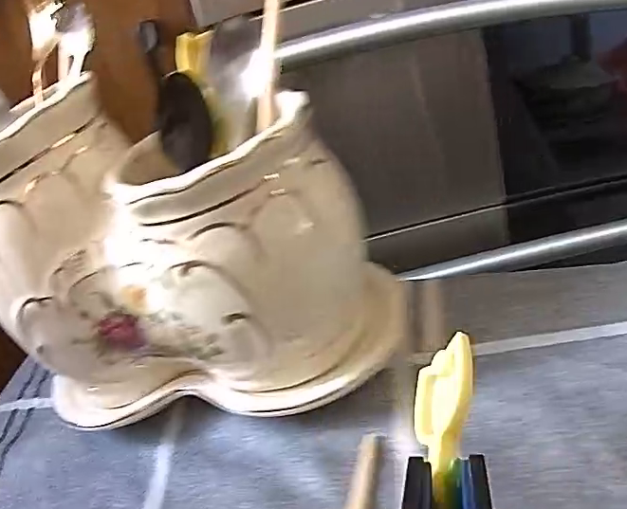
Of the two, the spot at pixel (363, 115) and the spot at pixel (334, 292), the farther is the spot at pixel (363, 115).
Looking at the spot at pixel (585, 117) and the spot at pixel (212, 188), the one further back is the spot at pixel (585, 117).
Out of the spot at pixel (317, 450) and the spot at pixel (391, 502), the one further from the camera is the spot at pixel (317, 450).
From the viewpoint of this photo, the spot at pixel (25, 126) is 19 cm away.
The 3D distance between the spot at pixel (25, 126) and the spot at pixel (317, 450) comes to 17 cm.
